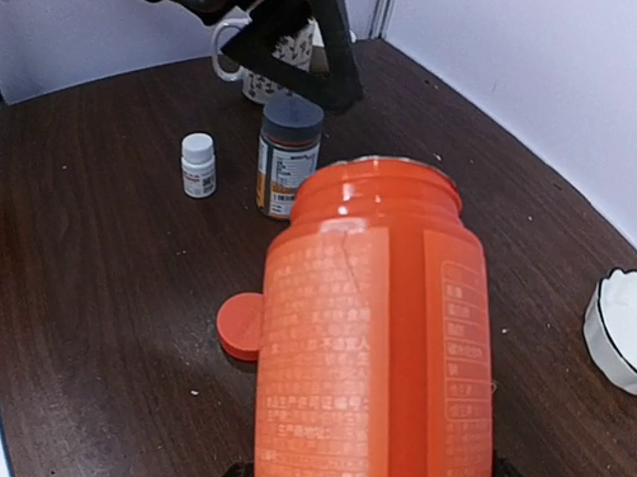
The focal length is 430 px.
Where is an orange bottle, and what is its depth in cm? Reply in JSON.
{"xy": [376, 401], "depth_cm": 7.0}
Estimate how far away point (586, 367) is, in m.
0.36
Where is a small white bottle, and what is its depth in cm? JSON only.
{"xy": [198, 145], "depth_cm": 36.9}
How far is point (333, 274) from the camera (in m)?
0.08
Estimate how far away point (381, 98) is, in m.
0.61
